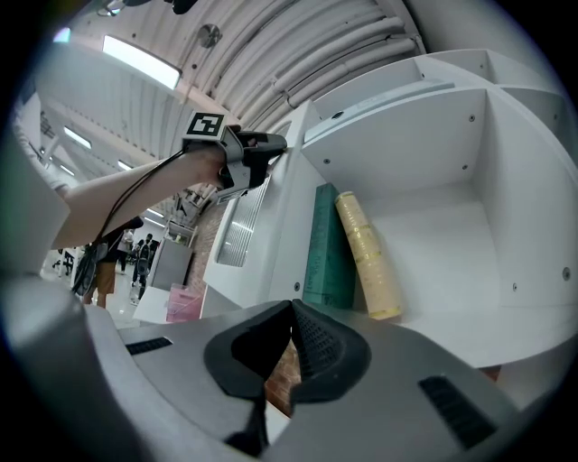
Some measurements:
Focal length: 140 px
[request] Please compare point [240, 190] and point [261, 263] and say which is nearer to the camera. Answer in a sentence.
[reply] Comparing point [240, 190] with point [261, 263], the nearer to the camera is point [261, 263].
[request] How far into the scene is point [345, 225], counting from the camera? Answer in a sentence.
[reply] The distance from the camera to point [345, 225] comes out to 9.4 in.
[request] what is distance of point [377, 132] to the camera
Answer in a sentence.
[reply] The distance from the camera to point [377, 132] is 8.0 in.
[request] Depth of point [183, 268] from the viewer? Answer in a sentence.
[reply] Point [183, 268] appears at a camera distance of 81.7 in.
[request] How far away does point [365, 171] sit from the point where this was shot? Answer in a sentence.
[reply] The estimated depth of point [365, 171] from the camera is 11.7 in.
